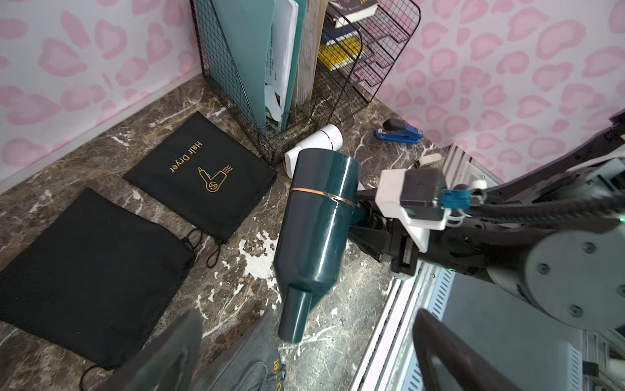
(1) How broad is the dark teal hair dryer (meters)?
Solution: 0.06
(2) Is the grey pouch at pixel <248, 368> farther from the camera than the blue stapler, or is it the other way around?
Solution: blue stapler
(3) Distance from the dark teal hair dryer at pixel <324, 186> to the blue stapler at pixel <398, 132> (meters)?
Solution: 0.56
(4) Which is further off, the black pouch at pixel <90, 287> or the dark teal hair dryer?
Solution: black pouch
